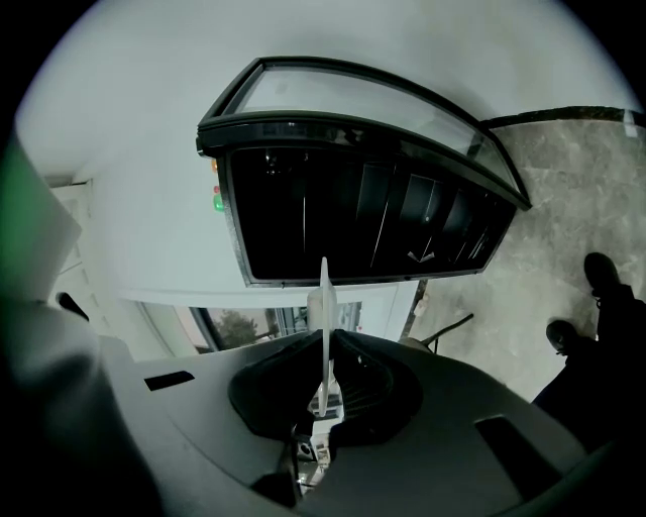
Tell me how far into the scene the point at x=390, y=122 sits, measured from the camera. approx. 181 millimeters
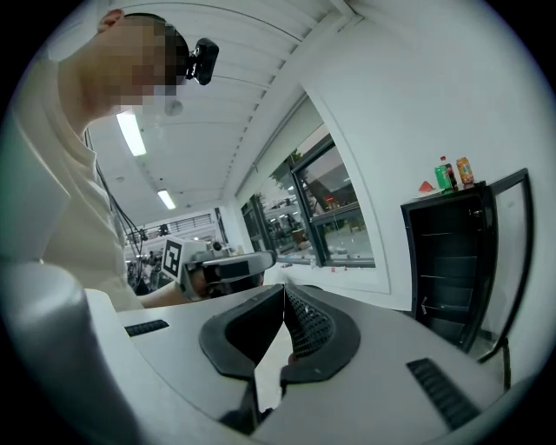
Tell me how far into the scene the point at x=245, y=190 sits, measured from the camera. approx. 3111 millimeters
